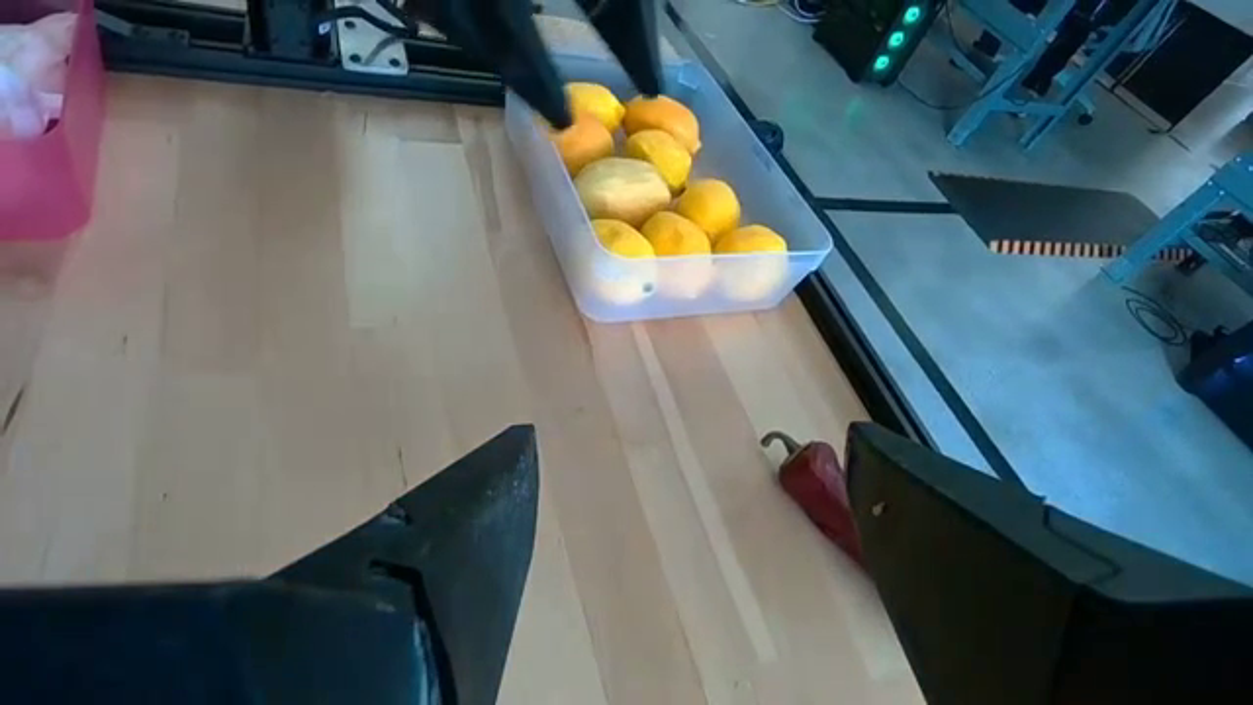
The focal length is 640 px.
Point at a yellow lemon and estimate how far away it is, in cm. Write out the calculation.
Position in the image: (654, 147)
Edges: (633, 134), (688, 176)
Apparent span = √((688 − 633)² + (176 − 134)²) = 69 px
Real span ≈ 5.4 cm
Distance from the camera = focal length × real span ÷ apparent span = 640 × 5.4 ÷ 69 = 50.1 cm
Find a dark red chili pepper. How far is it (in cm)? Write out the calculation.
Position in the image: (811, 472)
Edges: (794, 438), (850, 557)
Apparent span = √((850 − 794)² + (557 − 438)²) = 132 px
Real span ≈ 7.4 cm
Distance from the camera = focal length × real span ÷ apparent span = 640 × 7.4 ÷ 132 = 35.9 cm
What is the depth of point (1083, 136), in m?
3.70
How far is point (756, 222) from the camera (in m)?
0.53
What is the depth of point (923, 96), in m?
3.46
